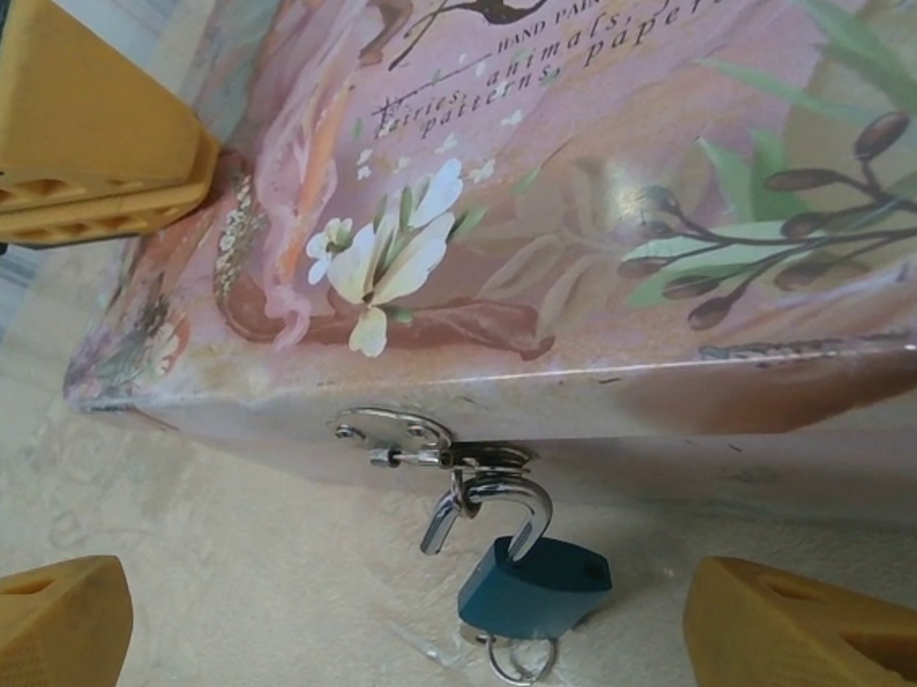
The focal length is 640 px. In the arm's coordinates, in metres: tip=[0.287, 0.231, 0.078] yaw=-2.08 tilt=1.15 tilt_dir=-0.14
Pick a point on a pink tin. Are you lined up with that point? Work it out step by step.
Pink tin: pixel (617, 216)
Where the gripper would land if lowered straight down: (606, 639)
Error right in the picture ≈ 0.047 m
Error up in the picture ≈ 0.031 m
Picture right, in the arm's axes = (cos(yaw), sin(yaw)) = (cos(-2.08), sin(-2.08)) = (-0.487, -0.873)
Picture up, in the arm's axes = (-sin(yaw), cos(yaw)) = (0.873, -0.487)
Move = error right × picture right + error up × picture up = 0.047 × (-0.487, -0.873) + 0.031 × (0.873, -0.487) = (0.004, -0.056) m
Goal = tip + move = (0.287, 0.231) + (0.004, -0.056) = (0.291, 0.175) m
Length of the move = √(0.004² + (-0.056)²) = 0.056 m
Lined up (within 0.02 m)? 0.056 ≥ 0.02, so no
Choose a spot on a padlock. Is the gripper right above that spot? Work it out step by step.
Padlock: pixel (534, 583)
Where the gripper would land if lowered straight down: (606, 639)
Error right in the picture ≈ -0.001 m
Error up in the picture ≈ 0.008 m
Picture right, in the arm's axes = (cos(yaw), sin(yaw)) = (cos(-2.08), sin(-2.08)) = (-0.487, -0.873)
Picture up, in the arm's axes = (-sin(yaw), cos(yaw)) = (0.873, -0.487)
Move = error right × picture right + error up × picture up = -0.001 × (-0.487, -0.873) + 0.008 × (0.873, -0.487) = (0.007, -0.003) m
Goal = tip + move = (0.287, 0.231) + (0.007, -0.003) = (0.294, 0.228) m
Length of the move = √(0.007² + (-0.003)²) = 0.008 m
Lined up (within 0.02 m)? 0.008 < 0.02, so yes
